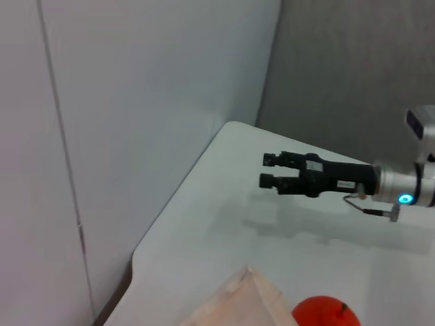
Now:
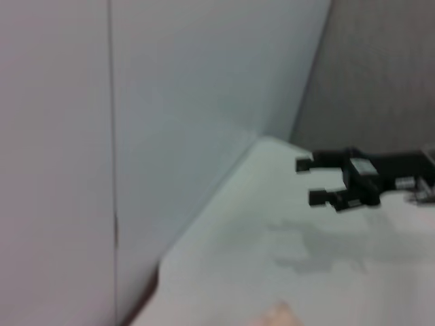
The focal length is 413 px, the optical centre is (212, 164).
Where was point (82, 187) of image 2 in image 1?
[40, 207]
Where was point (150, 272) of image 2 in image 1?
[123, 265]
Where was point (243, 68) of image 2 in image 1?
[198, 60]
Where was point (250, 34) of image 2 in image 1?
[202, 27]
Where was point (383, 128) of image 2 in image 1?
[346, 97]
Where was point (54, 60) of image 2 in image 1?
out of view
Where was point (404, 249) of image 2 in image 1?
[364, 220]
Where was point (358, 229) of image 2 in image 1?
[321, 205]
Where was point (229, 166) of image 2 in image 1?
[195, 153]
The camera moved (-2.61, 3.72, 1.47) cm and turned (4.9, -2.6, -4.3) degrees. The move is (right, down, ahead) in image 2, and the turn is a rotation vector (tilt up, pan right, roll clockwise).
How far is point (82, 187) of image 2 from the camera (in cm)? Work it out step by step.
Match in image 1: (40, 207)
Lens distortion: small
Without the rotation = (40, 207) rotated by (-4.9, 2.6, 4.3) degrees = (56, 230)
Parallax in y = 230 - 187 = 43 px
Pixels from centre = 230 - 164 = 66 px
Depth = (focal length * move down - pixels from centre * move ahead) / parallax = (413 * 3.72 - 66 * 1.47) / 43 = (1536.36 - 97.02) / 43 = 1439.34 / 43 = 33.5 cm
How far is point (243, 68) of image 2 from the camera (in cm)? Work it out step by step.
Match in image 1: (198, 60)
Lens distortion: small
Without the rotation = (198, 60) rotated by (-4.9, 2.6, 4.3) degrees = (223, 97)
Parallax in y = 97 - 68 = 29 px
Pixels from centre = 97 - 164 = -67 px
Depth = (focal length * move down - pixels from centre * move ahead) / parallax = (413 * 3.72 - (-67) * 1.47) / 29 = (1536.36 - (-98.49)) / 29 = 1634.85 / 29 = 56.4 cm
